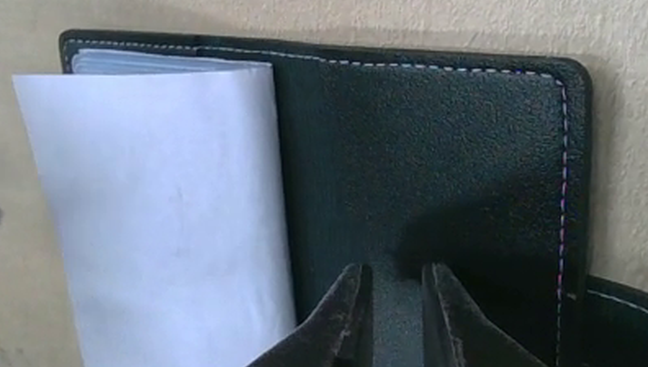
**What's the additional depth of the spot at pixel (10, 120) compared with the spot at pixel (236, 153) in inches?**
3.8 inches

